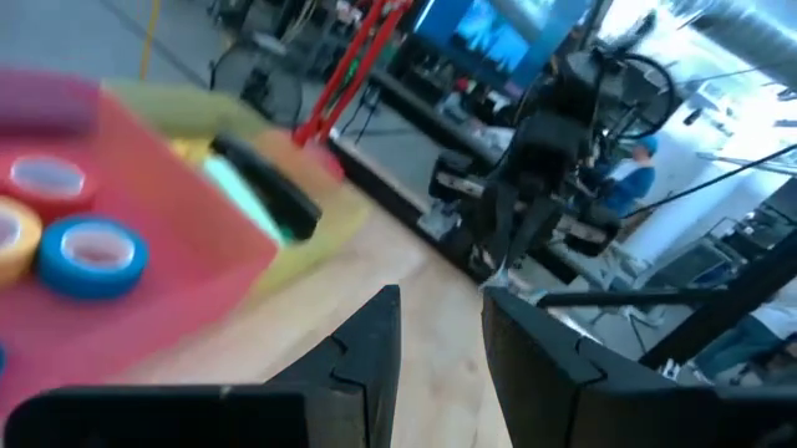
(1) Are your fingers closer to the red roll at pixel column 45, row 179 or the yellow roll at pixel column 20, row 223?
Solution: The yellow roll
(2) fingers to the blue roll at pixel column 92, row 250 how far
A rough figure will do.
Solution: 29 cm
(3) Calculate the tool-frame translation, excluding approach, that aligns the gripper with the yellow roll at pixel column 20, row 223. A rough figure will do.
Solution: Left by 26 cm, down by 3 cm
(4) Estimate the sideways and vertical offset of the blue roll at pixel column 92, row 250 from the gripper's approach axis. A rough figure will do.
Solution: Left by 23 cm, down by 6 cm
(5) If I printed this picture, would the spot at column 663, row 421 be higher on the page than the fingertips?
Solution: No
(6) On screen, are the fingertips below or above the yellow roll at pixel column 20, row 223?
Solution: Below
